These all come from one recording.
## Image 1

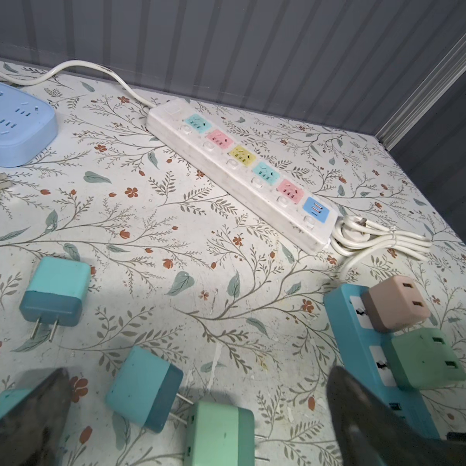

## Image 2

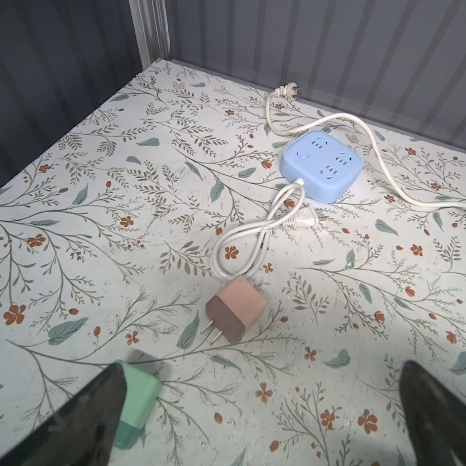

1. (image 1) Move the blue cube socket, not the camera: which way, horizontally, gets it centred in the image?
Right.
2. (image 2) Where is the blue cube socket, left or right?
Right.
